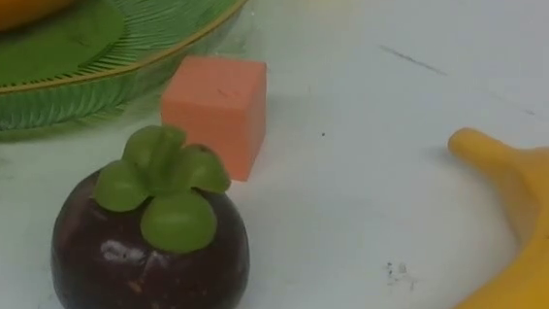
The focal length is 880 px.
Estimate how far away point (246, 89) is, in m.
0.345
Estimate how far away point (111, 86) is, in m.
0.363
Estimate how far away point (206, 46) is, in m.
0.392
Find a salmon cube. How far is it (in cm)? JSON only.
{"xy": [216, 114], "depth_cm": 34.0}
